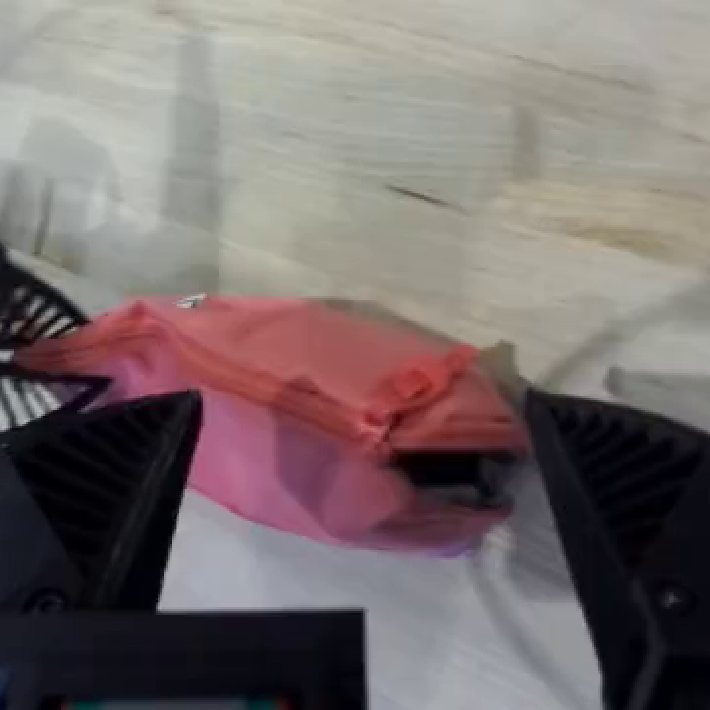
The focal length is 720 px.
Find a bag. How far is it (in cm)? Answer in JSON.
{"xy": [359, 425], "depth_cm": 23.7}
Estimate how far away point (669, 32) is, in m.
0.278
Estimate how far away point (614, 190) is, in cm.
28.6
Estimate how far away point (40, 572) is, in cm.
11.4
